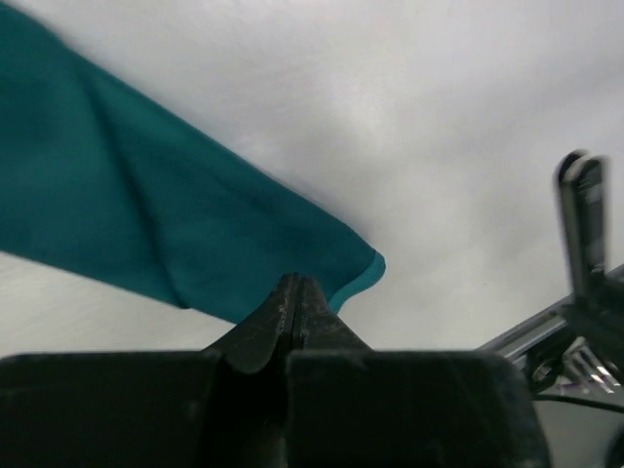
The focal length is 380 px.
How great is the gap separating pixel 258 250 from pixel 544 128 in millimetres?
207

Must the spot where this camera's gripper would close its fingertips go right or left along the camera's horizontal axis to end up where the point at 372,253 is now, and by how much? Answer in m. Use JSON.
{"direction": "right", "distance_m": 0.041}

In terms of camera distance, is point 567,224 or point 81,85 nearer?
point 567,224

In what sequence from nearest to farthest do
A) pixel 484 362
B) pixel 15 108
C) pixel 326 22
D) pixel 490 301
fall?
1. pixel 484 362
2. pixel 15 108
3. pixel 326 22
4. pixel 490 301

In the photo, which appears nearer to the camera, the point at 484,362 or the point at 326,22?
the point at 484,362

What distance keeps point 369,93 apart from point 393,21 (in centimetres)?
3.3

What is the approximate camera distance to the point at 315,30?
0.545 feet

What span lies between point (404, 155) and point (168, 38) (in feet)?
0.432

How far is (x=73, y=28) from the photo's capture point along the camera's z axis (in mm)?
133

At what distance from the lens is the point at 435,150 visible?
224 mm

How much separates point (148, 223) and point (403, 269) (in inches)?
6.40

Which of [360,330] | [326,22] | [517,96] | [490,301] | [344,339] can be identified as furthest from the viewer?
[490,301]

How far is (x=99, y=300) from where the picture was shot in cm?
18.1

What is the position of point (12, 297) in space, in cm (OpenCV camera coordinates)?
(-13.2, 2.5, 16.5)

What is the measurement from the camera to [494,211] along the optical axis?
0.271m

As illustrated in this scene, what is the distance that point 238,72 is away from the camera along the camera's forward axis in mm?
161

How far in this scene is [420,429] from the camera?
0.096 feet

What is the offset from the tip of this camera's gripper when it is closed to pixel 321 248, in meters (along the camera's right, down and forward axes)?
(0.009, -0.012, 0.056)

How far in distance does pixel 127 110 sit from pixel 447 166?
0.176 metres

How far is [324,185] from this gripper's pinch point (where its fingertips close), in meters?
0.071

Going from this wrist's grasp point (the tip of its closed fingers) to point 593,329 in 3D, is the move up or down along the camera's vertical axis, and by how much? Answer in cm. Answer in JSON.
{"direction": "down", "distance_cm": 1.9}

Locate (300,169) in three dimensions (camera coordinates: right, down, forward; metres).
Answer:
(-0.007, -0.036, 0.194)

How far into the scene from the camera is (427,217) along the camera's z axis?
246 millimetres

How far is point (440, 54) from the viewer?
196 millimetres

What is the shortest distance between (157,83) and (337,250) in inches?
4.62

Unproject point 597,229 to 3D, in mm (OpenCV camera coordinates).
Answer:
(85, -3, 114)
